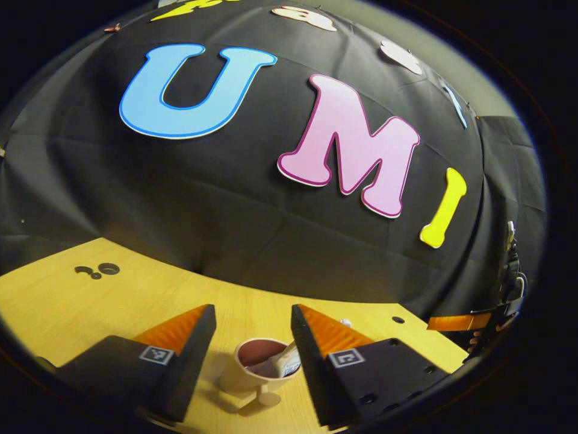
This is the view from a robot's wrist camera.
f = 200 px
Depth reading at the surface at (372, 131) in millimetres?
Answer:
383
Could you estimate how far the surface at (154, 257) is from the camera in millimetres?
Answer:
396
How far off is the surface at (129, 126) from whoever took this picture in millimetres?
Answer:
254
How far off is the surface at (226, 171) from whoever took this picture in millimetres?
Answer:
351
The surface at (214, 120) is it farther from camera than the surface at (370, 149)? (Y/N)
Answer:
N
